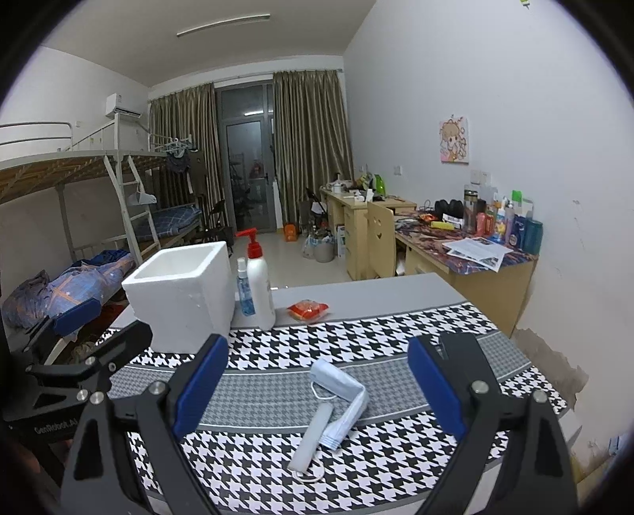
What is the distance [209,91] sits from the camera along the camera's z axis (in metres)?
2.815

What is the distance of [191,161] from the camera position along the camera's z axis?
285.2cm

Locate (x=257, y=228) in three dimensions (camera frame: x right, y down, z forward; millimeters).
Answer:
(-1021, -711, 4023)

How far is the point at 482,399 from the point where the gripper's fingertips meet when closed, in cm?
8.9

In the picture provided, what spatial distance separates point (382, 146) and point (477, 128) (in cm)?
149.6

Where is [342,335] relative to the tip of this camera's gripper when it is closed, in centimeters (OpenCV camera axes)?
(4.5, 8.5, 31.3)

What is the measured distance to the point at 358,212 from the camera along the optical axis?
5.969 ft

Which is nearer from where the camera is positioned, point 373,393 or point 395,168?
point 373,393

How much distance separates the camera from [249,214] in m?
3.920

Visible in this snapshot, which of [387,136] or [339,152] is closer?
[387,136]

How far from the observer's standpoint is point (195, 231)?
3.400 m

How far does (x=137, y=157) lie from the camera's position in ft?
5.744

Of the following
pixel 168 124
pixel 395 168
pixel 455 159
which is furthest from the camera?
pixel 168 124

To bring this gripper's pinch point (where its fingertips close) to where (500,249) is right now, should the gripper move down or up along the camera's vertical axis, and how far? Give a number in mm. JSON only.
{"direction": "up", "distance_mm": 123}

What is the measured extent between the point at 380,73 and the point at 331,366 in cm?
280.7

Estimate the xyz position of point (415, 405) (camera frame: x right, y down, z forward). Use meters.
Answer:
(0.137, 0.187, 0.280)

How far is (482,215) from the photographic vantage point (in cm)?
94.7

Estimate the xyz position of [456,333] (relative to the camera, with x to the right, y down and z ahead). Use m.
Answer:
(0.258, 0.117, 0.388)

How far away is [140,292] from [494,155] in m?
1.493

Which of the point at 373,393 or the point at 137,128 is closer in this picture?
the point at 373,393

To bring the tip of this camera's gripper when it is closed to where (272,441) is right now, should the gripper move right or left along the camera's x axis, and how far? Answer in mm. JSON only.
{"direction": "left", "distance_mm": 57}

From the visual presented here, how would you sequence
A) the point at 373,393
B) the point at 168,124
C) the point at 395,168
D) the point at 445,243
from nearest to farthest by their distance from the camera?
1. the point at 373,393
2. the point at 445,243
3. the point at 395,168
4. the point at 168,124

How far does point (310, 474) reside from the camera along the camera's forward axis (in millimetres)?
203

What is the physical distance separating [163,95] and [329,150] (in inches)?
123.02

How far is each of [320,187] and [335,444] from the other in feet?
11.807

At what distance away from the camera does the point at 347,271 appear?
2.405 meters

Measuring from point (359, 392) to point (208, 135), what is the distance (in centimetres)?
404.8
